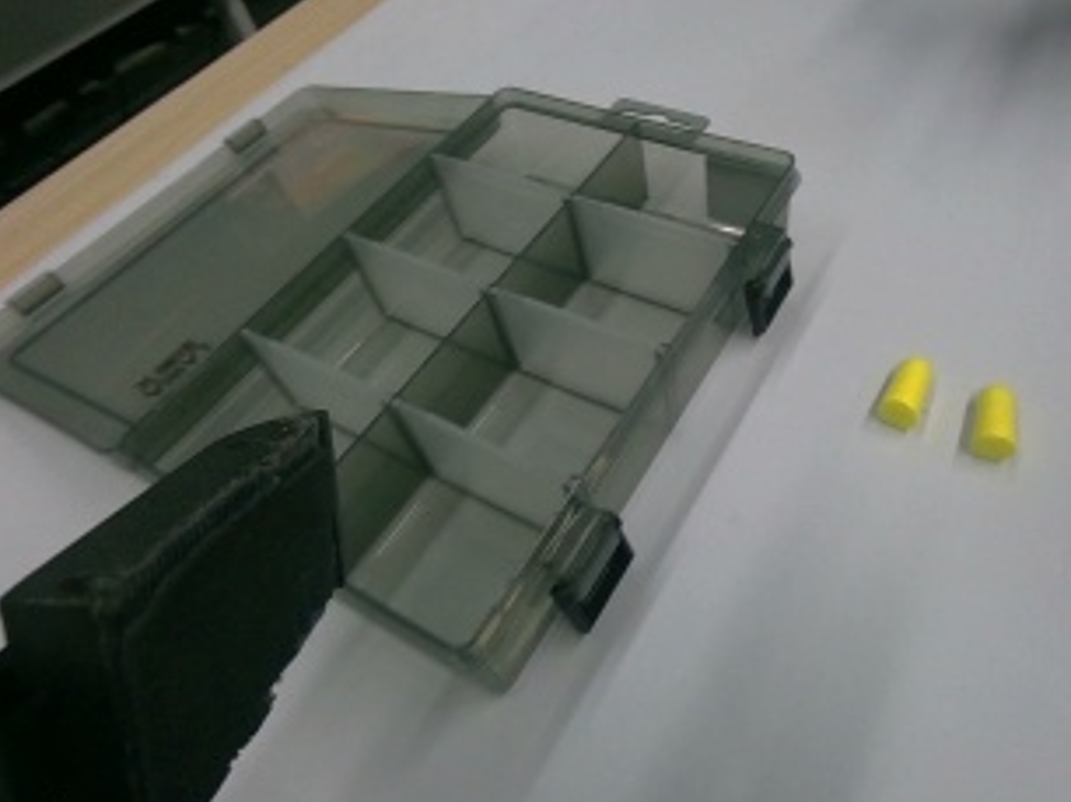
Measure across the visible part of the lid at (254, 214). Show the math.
True size ~ 19.9 cm
Opposite edges: (29, 404), (399, 93)
Apparent size = sqrt((399 - 29)**2 + (404 - 93)**2) = 483 px
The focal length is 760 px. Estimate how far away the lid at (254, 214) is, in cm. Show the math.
Distance = focal length * true size / apparent size = 760 * 19.9 / 483 = 31.3 cm
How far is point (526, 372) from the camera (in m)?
0.27
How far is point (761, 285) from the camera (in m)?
0.25
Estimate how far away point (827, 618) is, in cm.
21.4
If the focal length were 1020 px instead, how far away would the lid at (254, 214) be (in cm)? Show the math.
Distance = focal length * true size / apparent size = 1020 * 19.9 / 483 = 42.0 cm
